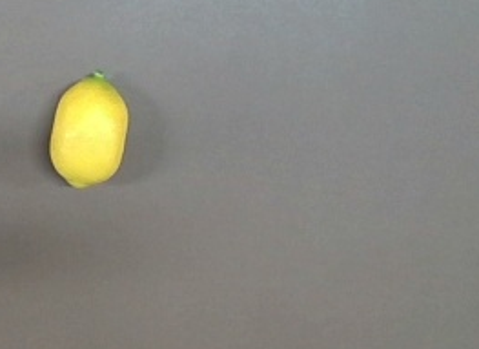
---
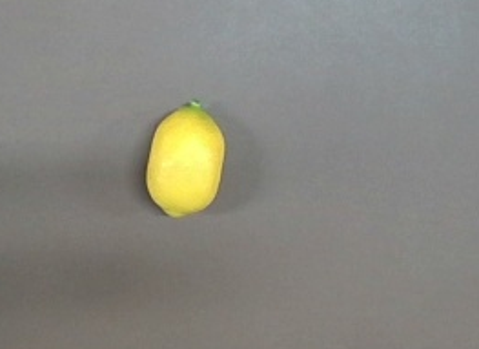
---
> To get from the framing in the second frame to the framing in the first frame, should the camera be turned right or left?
right
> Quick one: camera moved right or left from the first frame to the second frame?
left
